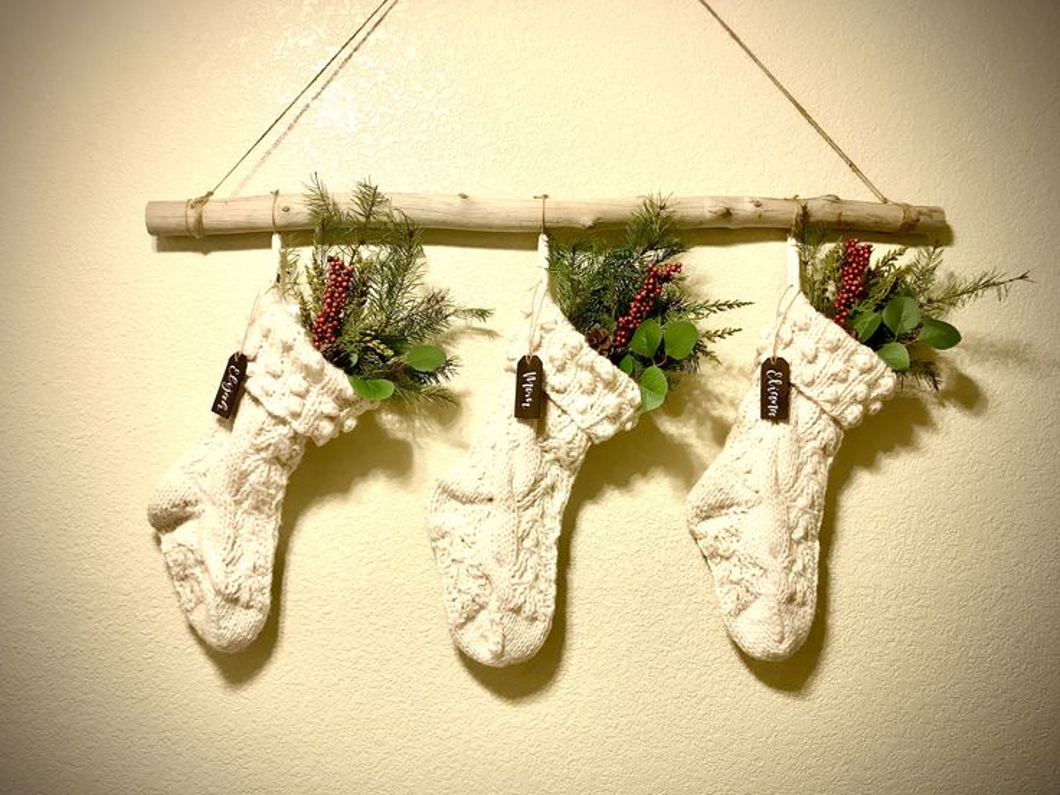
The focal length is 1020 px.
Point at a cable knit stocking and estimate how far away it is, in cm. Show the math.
Pixel: (523, 491)
Endpoints: (471, 656), (543, 235)
Apparent span = √((543 - 471)² + (656 - 235)²) = 427 px
Physical span ≈ 45.9 cm
Depth = focal length · physical span / apparent span = 1020 · 45.9 / 427 = 109.6 cm
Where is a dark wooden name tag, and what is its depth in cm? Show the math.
Pixel: (231, 386)
Endpoints: (221, 415), (241, 353)
Apparent span = √((241 - 221)² + (415 - 353)²) = 65 px
Physical span ≈ 6.9 cm
Depth = focal length · physical span / apparent span = 1020 · 6.9 / 65 = 108.3 cm
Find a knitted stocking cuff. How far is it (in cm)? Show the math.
Pixel: (579, 376)
Endpoints: (524, 311), (625, 429)
Apparent span = √((625 - 524)² + (429 - 311)²) = 155 px
Physical span ≈ 16.7 cm
Depth = focal length · physical span / apparent span = 1020 · 16.7 / 155 = 109.9 cm
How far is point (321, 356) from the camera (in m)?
1.070
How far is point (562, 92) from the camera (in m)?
1.223
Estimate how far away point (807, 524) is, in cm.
112.9
